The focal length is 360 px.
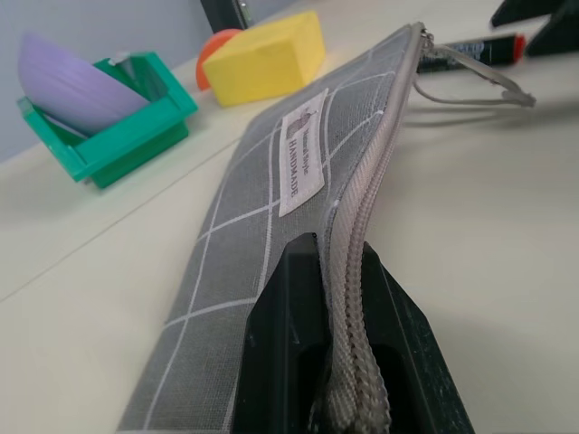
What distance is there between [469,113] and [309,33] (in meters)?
0.20

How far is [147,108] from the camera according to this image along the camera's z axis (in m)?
0.32

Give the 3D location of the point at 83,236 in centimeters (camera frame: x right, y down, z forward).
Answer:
(-15.8, 1.4, 27.0)

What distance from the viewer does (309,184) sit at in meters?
0.12

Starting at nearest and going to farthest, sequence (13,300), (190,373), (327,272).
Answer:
(327,272) → (190,373) → (13,300)

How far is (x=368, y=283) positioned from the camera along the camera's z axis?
0.07m

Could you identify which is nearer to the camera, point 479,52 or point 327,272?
point 327,272

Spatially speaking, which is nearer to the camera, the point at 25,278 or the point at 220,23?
the point at 25,278

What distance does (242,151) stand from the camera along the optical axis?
200 millimetres

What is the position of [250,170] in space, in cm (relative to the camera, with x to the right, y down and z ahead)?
(-1.9, -2.3, 17.0)

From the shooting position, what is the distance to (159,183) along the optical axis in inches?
11.73

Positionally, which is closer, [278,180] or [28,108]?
[278,180]

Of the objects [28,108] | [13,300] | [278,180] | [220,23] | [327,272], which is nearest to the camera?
[327,272]

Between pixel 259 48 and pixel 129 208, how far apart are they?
7.19 inches

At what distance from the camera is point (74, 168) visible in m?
0.29

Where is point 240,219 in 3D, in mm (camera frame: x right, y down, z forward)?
(-21, 0, 152)

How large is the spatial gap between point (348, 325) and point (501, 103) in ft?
0.68

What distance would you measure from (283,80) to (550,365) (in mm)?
303

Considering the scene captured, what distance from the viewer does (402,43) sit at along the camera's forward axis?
146 mm

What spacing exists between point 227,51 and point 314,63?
0.09 meters

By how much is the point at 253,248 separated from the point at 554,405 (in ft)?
0.33

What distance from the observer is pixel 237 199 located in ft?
0.54

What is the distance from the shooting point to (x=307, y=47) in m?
0.34
